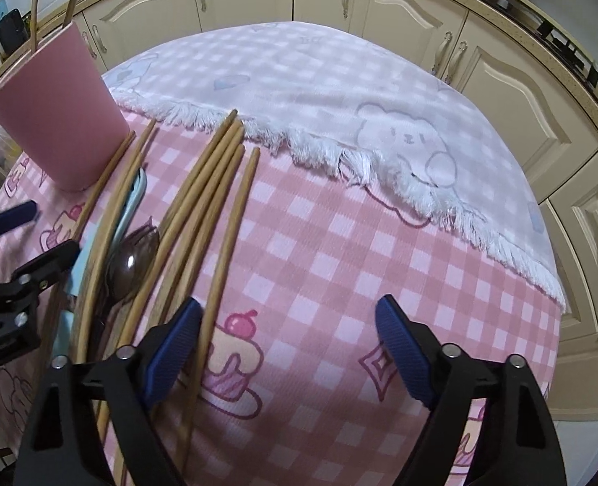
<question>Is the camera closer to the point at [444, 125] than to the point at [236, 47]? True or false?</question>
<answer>true</answer>
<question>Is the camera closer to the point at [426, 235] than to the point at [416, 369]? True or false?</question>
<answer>false</answer>
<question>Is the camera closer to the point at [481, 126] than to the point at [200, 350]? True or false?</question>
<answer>false</answer>
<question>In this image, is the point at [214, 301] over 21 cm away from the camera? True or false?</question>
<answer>false</answer>
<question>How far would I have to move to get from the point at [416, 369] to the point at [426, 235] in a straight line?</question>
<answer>About 8.7 cm, straight-line.</answer>
